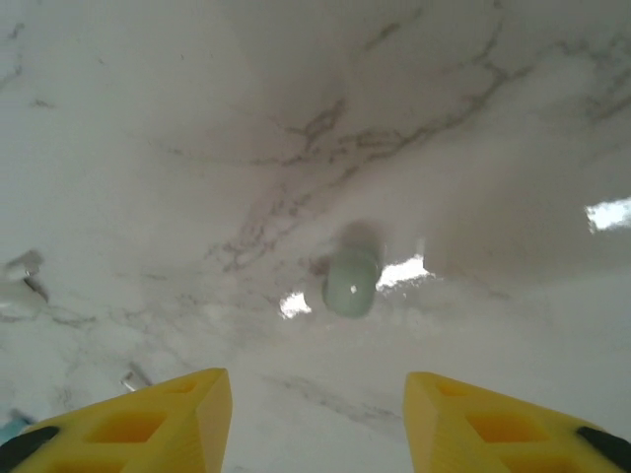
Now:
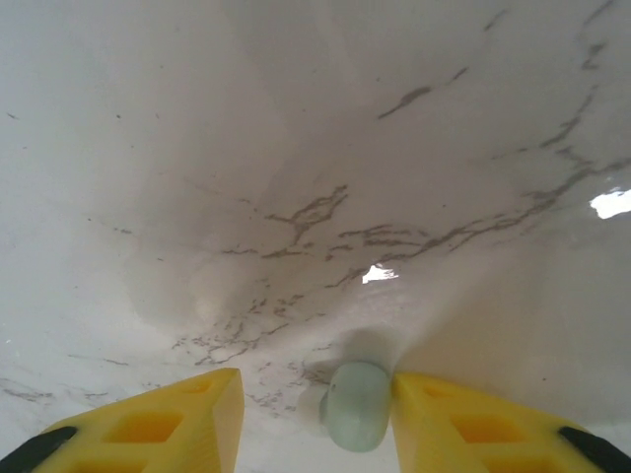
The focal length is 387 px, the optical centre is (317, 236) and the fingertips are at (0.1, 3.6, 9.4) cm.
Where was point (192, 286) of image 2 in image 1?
[225, 196]
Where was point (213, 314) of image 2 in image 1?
[240, 221]
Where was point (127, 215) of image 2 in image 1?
[180, 137]
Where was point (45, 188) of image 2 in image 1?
[119, 119]
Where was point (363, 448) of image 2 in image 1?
[356, 313]
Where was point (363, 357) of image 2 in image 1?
[356, 246]
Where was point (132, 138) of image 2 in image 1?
[191, 73]
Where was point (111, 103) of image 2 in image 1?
[178, 47]
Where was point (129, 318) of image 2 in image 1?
[171, 233]
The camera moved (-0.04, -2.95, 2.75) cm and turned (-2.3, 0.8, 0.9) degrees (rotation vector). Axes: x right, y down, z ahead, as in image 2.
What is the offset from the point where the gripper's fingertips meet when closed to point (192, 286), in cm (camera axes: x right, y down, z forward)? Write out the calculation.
Match in image 1: (225, 196)
Lens distortion: small
With the camera's turn undone = (225, 196) rotated by (2.3, -0.8, -0.9) degrees = (218, 182)
Parallax in y = 182 - 286 = -104 px
Pixels from centre = 182 - 236 = -54 px
Depth = (focal length · move down - pixels from centre · move ahead) / parallax = (387 · (-2.95) - (-54) · 2.75) / (-104) = (-1141.65 - (-148.5)) / (-104) = -993.15 / (-104) = 9.5 cm
Right of the camera = (x - centre x) · depth / focal length = (192 - 317) · 9.5 / 387 = -3.1 cm
Down from the camera = (y - centre y) · depth / focal length = (286 - 236) · 9.5 / 387 = 1.2 cm
Offset = (right, down, depth) - fingertips = (-3.1, 1.2, 9.5) - (0.1, 3.6, 9.4) = (-3.2, -2.4, 0.1) cm
If I closed now, would that point be between the fingertips? no
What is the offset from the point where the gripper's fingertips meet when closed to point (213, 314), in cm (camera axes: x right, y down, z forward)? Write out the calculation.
Match in image 1: (240, 221)
Lens distortion: small
With the camera's turn undone = (240, 221) rotated by (2.3, -0.8, -0.9) degrees = (234, 207)
Parallax in y = 207 - 314 = -107 px
Pixels from centre = 207 - 236 = -29 px
Depth = (focal length · move down - pixels from centre · move ahead) / parallax = (387 · (-2.95) - (-29) · 2.75) / (-107) = (-1141.65 - (-79.75)) / (-107) = -1061.9 / (-107) = 9.9 cm
Right of the camera = (x - centre x) · depth / focal length = (213 - 317) · 9.9 / 387 = -2.7 cm
Down from the camera = (y - centre y) · depth / focal length = (314 - 236) · 9.9 / 387 = 2.0 cm
Offset = (right, down, depth) - fingertips = (-2.7, 2.0, 9.9) - (0.1, 3.6, 9.4) = (-2.8, -1.6, 0.5) cm
If I closed now, would that point be between the fingertips? maybe
